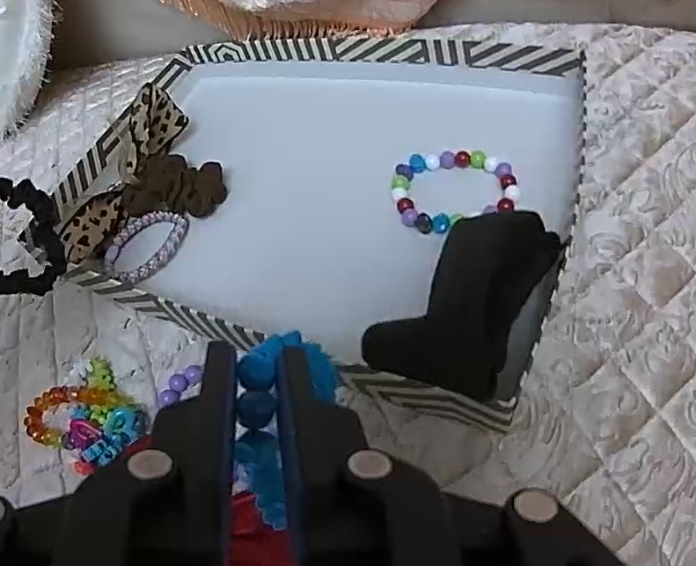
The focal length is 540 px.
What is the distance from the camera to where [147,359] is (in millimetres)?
285

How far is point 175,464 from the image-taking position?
0.247 feet

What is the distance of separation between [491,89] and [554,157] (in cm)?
7.7

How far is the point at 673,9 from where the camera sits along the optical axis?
12.86 inches

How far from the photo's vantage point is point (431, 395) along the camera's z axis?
207mm

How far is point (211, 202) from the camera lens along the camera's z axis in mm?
334

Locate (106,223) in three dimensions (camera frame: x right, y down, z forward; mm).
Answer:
(-160, -38, 330)

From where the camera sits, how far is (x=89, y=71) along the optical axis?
59.1 cm

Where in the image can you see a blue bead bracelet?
[259,385]

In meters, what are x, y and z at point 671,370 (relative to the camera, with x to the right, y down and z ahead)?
(0.147, 0.042, 0.209)

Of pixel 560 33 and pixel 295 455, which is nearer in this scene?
pixel 295 455

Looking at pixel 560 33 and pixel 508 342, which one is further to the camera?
pixel 560 33

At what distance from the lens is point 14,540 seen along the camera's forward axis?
0.190ft

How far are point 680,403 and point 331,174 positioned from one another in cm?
23.9

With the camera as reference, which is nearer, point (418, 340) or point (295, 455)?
point (295, 455)

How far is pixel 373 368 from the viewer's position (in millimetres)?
211

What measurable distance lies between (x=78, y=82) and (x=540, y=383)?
60.3cm
